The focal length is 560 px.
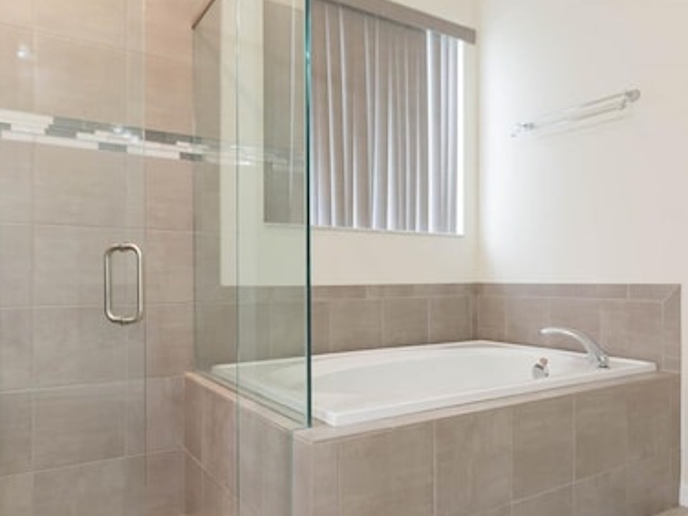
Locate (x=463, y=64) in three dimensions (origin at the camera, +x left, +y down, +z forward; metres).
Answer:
(-0.66, -1.05, 3.12)

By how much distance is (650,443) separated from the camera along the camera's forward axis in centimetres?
194

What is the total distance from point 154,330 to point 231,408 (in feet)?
2.16

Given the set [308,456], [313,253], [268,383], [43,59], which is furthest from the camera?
[313,253]

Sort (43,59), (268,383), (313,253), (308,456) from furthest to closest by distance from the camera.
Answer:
(313,253) > (43,59) > (268,383) > (308,456)

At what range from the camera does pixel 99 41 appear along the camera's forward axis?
81.1 inches

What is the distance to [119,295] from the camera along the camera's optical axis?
2044 millimetres

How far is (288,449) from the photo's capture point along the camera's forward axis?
54.5 inches

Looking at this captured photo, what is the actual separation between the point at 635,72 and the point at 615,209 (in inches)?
22.1

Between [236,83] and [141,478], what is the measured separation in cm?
146

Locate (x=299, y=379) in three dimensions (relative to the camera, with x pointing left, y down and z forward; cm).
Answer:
(11, 32, 147)

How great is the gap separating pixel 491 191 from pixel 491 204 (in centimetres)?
7

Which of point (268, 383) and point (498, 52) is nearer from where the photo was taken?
point (268, 383)

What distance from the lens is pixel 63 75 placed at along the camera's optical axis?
200cm

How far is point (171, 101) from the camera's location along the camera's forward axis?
7.86 ft

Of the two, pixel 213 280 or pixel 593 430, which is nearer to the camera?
pixel 593 430

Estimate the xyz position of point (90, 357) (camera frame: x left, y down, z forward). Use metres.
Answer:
(0.85, 0.34, 1.97)

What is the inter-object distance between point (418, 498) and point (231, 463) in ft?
2.19

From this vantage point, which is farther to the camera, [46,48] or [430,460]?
[46,48]

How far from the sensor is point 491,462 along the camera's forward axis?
5.01ft

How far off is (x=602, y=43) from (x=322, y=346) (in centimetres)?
181

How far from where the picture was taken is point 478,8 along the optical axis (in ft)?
10.4

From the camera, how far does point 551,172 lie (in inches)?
104
